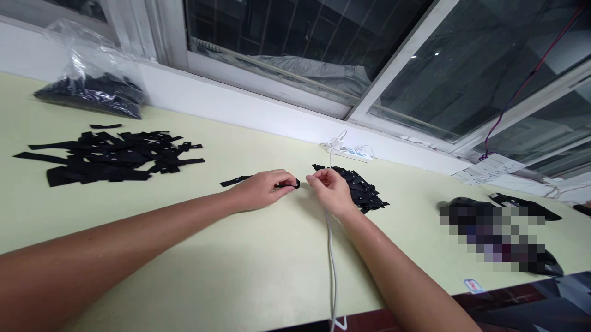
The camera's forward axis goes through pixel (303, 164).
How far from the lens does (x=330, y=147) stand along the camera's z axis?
61.8 centimetres

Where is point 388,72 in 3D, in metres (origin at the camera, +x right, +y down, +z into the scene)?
(0.293, -0.422, 0.511)

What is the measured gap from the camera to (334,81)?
29.28 inches

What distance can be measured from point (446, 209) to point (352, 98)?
72.2 centimetres

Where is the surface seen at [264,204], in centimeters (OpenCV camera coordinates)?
(-6.8, 9.3, 25.9)

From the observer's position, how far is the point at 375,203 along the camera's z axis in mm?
415

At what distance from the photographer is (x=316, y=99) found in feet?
2.020

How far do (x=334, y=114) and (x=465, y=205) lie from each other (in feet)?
2.089

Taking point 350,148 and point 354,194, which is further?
point 350,148

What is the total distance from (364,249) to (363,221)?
0.185ft

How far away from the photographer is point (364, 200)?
15.94 inches

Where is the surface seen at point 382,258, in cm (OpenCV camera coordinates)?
(11.8, 18.8, 22.1)

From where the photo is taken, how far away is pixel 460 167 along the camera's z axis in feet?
3.181

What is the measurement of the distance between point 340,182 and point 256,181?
15.7cm

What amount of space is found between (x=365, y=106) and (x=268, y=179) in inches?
23.47

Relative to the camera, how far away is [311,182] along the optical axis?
29.3 centimetres

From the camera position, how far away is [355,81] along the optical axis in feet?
2.356

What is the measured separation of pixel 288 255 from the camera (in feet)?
0.768

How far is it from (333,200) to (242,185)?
0.163 metres
